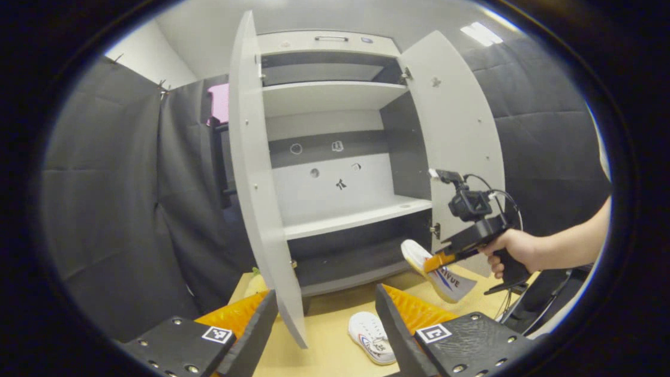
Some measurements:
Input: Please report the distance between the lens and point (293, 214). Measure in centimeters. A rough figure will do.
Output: 67cm
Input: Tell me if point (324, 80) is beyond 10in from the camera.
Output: yep
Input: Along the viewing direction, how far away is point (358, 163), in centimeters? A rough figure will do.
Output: 73cm
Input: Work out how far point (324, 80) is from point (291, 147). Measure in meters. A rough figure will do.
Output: 0.38m
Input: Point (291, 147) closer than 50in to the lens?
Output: yep
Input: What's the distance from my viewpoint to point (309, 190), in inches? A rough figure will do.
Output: 27in
